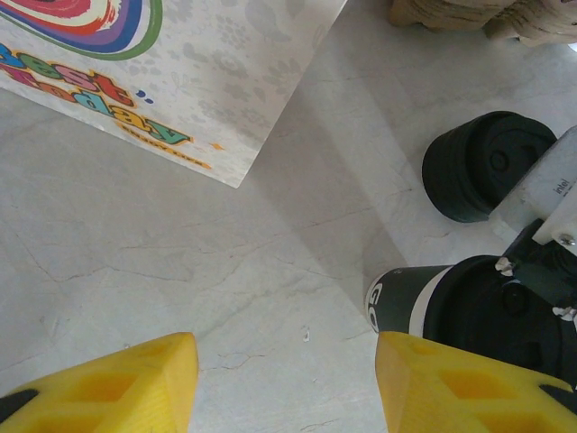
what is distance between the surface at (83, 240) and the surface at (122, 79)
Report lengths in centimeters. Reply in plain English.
Somewhere around 14.6 cm.
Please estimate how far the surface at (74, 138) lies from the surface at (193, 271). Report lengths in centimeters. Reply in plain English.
Best guess: 13.5 cm.
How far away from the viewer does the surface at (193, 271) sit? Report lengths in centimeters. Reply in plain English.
It's roughly 27.4 cm from the lens.
